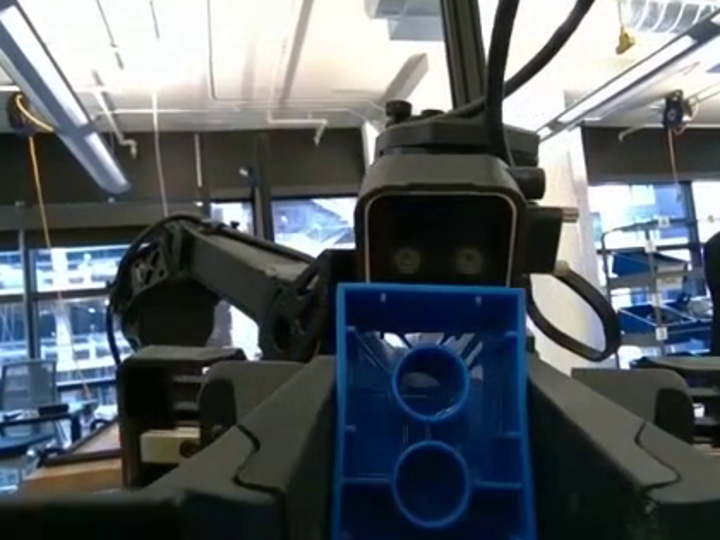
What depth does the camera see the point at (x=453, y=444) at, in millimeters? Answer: It's about 82 millimeters away.
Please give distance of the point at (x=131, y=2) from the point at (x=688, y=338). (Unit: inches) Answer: ~181.2 inches
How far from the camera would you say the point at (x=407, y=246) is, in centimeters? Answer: About 16.9 centimeters from the camera.
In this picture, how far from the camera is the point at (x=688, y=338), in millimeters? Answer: Roughly 4353 millimeters from the viewpoint.
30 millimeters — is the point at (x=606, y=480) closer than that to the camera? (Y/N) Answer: N
